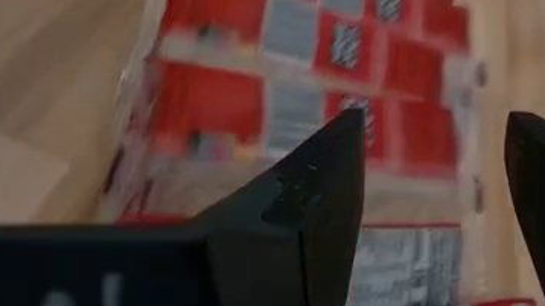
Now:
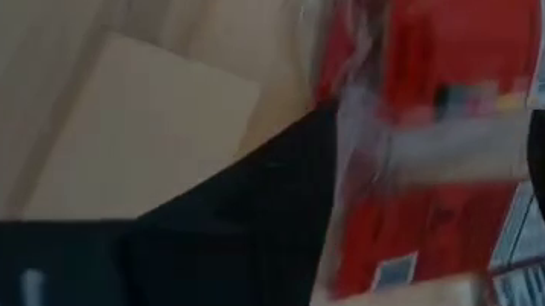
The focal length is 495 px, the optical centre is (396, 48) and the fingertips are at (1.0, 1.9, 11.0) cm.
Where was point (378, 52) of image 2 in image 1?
[152, 113]
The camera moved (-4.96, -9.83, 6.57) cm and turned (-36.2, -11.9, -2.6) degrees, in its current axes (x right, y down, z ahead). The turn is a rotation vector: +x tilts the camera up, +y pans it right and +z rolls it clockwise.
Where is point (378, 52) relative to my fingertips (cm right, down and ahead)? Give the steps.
Match in image 1: (152, 113)
Lens distortion: small
With the camera's turn undone = (152, 113) rotated by (36.2, 11.9, 2.6) degrees = (254, -226)
Disparity in y = -226 − 52 = -278 px
Pixels from centre = -226 − 48 = -274 px
Depth = (focal length × move down − pixels from centre × move ahead) ÷ disparity = (495 × (-9.83) − (-274) × 6.57) ÷ (-278) = (-4865.85 − (-1800.18)) ÷ (-278) = -3065.67 ÷ (-278) = 11.0 cm
Right of the camera = (x − centre x) × depth ÷ focal length = (378 − 396) × 11.0 ÷ 495 = -0.4 cm
Down from the camera = (y − centre y) × depth ÷ focal length = (52 − 48) × 11.0 ÷ 495 = 0.1 cm
Offset = (right, down, depth) − fingertips = (-0.4, 0.1, 11.0) − (1.0, 1.9, 11.0) = (-1.4, -1.8, 0.0) cm
Would closing now pinch that exact spot? maybe
